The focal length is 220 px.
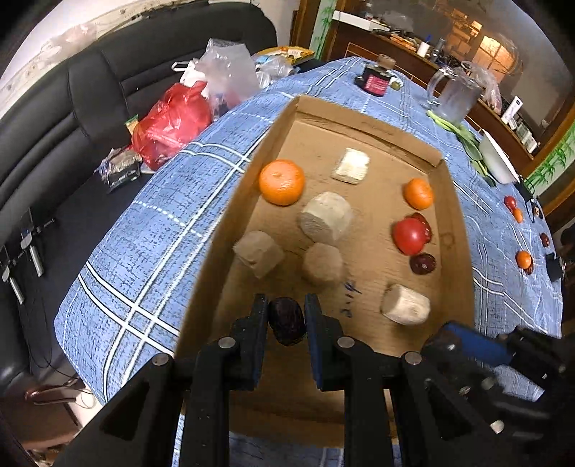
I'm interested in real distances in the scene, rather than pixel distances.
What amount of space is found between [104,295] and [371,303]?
19.3cm

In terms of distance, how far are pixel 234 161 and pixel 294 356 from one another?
168mm

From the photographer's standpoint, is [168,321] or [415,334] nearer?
[168,321]

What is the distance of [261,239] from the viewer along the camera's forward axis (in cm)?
13.3

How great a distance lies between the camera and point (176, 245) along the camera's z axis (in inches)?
5.61

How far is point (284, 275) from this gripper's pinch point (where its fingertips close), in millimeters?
24

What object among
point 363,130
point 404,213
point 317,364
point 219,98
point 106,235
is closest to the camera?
point 317,364

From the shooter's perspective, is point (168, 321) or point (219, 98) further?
point (219, 98)

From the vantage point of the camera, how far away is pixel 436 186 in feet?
0.739

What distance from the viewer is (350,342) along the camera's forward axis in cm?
7.7

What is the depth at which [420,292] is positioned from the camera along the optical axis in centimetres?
16.6

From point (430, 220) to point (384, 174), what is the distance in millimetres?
75

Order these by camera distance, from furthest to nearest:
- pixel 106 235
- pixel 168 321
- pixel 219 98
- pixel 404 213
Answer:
pixel 219 98, pixel 404 213, pixel 106 235, pixel 168 321

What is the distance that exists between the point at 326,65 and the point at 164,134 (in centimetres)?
43.0

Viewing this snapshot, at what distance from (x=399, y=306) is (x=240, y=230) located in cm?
12.3

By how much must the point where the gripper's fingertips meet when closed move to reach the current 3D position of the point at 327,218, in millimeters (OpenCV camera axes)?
(27, -50, 13)

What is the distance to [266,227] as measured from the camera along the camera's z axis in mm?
167

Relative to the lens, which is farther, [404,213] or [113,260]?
[404,213]

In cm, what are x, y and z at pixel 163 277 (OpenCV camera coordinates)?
(-8.2, 2.4, 13.0)

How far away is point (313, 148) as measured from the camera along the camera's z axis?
0.221 meters

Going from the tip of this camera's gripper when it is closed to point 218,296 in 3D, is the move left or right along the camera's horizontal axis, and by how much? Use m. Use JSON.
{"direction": "left", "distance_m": 0.044}

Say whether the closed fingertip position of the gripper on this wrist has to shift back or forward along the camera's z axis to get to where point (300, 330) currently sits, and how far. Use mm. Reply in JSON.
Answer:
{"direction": "back", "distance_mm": 25}

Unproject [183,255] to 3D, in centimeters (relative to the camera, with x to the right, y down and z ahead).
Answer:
(-7.2, 1.0, 14.2)

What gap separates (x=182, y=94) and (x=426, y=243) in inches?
24.89

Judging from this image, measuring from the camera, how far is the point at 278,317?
0.106 m

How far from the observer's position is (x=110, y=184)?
0.508 metres

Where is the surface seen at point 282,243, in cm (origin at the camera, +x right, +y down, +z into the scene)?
(-0.3, 0.1, 16.3)
